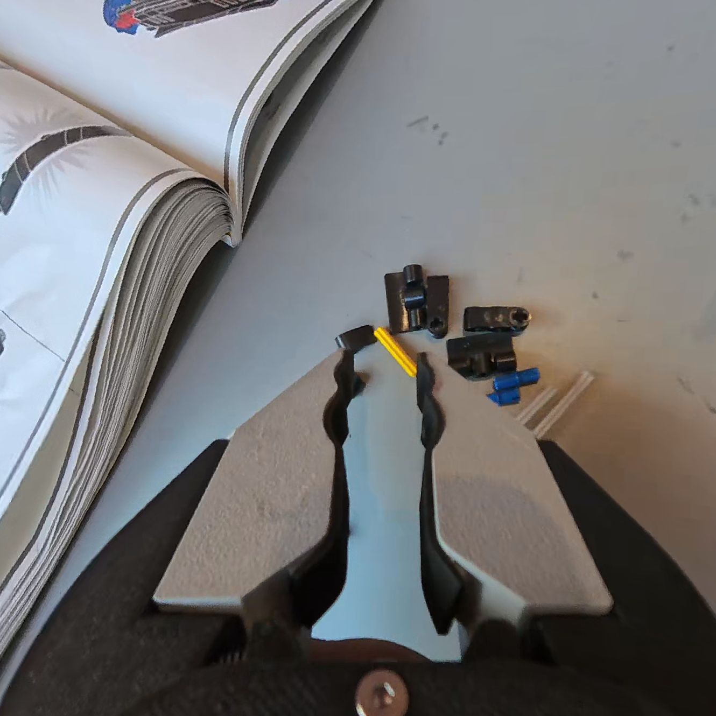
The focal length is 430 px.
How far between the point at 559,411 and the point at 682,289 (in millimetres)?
60

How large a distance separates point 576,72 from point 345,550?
0.624 ft

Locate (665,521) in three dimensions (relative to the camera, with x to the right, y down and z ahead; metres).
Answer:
(0.106, 0.057, 0.135)

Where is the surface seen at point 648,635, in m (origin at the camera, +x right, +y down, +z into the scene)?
(0.040, 0.038, 0.053)

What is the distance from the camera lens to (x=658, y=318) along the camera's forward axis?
0.147 metres

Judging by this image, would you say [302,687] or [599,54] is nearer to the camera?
[302,687]

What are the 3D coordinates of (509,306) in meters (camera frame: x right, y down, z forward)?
(0.058, -0.018, 0.161)

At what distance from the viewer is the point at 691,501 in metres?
0.134

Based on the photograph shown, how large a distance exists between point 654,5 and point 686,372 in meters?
0.136

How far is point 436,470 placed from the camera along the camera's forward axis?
0.084 metres

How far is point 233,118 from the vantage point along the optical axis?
0.558 feet

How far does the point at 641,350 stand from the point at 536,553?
11.3 centimetres

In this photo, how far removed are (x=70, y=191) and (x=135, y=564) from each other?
14.0cm

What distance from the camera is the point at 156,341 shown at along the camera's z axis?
184 mm

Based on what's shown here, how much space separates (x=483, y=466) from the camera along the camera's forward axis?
84mm

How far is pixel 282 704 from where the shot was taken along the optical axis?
4.6cm

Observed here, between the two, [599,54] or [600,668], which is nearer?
[600,668]

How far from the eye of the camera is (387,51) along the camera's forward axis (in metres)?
0.193

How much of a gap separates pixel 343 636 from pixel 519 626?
12.5 centimetres

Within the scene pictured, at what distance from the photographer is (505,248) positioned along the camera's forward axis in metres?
0.166
